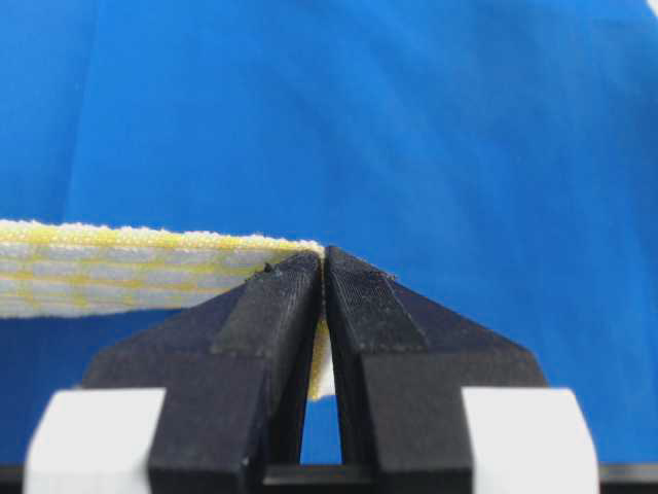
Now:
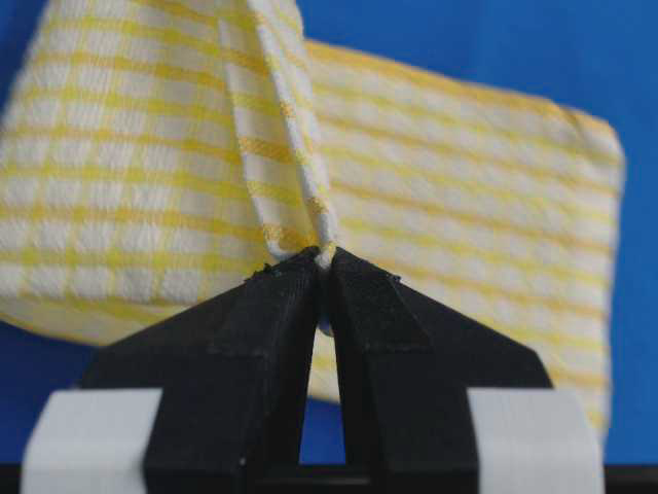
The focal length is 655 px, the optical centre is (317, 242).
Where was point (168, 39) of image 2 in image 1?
out of view
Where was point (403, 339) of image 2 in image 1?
on the gripper
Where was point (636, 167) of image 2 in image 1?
hidden
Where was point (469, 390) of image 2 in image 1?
on the gripper
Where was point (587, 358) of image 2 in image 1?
out of view
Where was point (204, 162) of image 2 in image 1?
out of view
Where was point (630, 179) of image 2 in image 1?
hidden
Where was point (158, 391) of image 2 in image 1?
on the gripper
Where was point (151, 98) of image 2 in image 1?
out of view
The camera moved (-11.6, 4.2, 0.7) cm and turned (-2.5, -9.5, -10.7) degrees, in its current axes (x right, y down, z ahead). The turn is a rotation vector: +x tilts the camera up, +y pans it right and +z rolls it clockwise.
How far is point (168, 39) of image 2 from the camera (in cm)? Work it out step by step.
Same point in image 1: out of view, so can't triangulate
Depth ~ 21.2 cm
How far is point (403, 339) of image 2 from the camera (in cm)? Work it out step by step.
Same point in image 1: it moves with the camera, so can't triangulate
Depth ~ 9.6 cm
